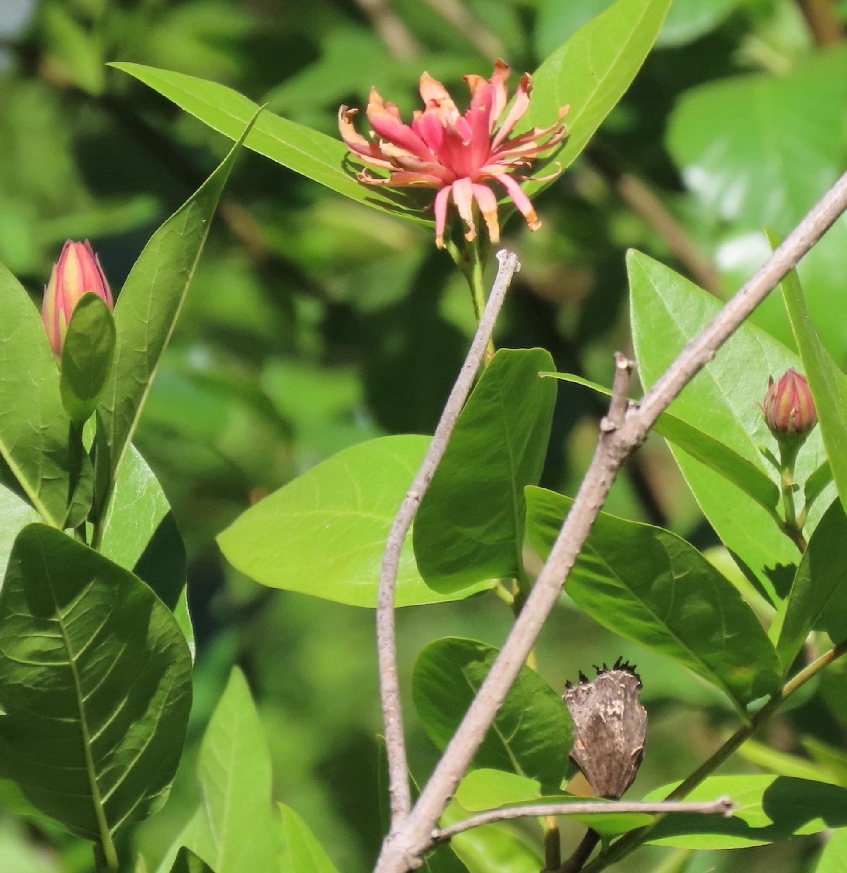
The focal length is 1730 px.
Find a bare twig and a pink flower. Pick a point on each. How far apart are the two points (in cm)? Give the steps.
Bare twig: at (402, 529), depth ~ 37.3 cm
Pink flower: at (455, 147), depth ~ 42.9 cm
Difference in the image plane ~ 9.2 cm
Depth difference = 42.9 - 37.3 = 5.6 cm
Distance = sqrt(difference in the image plane**2 + depth difference**2) = sqrt(9.2**2 + 5.6**2) = 10.8 cm
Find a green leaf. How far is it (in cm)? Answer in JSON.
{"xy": [151, 318], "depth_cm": 39.6}
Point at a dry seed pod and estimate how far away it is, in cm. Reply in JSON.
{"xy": [607, 728], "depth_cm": 38.9}
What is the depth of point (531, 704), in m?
0.384
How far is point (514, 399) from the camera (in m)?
0.377
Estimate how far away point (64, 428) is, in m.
0.397
